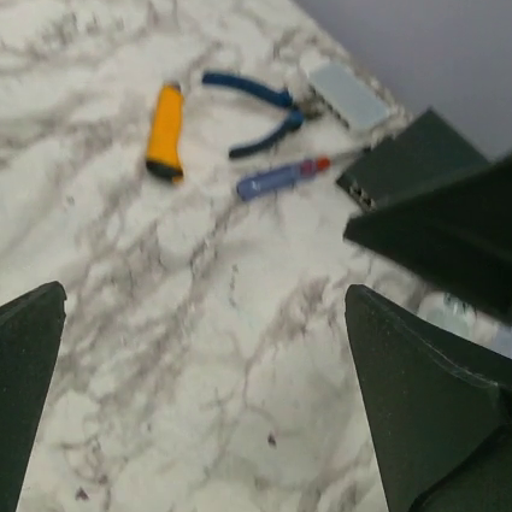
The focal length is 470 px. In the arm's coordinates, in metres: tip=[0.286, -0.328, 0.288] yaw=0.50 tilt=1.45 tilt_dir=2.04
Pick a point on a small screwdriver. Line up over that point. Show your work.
Small screwdriver: pixel (284, 176)
Where the gripper would land: (119, 438)
Offset right in the image: about 0.140 m
Offset up in the image: about 0.265 m
Image right, in the arm's axes = (cos(yaw), sin(yaw)) = (cos(0.50), sin(0.50)) = (0.878, 0.479)
Image up, in the arm's axes = (-sin(yaw), cos(yaw)) = (-0.479, 0.878)
Move = offset right * image right + offset up * image up = 0.140 * (0.878, 0.479) + 0.265 * (-0.479, 0.878) = (-0.004, 0.300) m
New position = tip + move = (0.286, -0.328) + (-0.004, 0.300) = (0.282, -0.028) m
Distance to move = sqrt((-0.004)^2 + 0.300^2) = 0.300 m
Already lined up (within 0.02 m)? 0.300 >= 0.02, so no
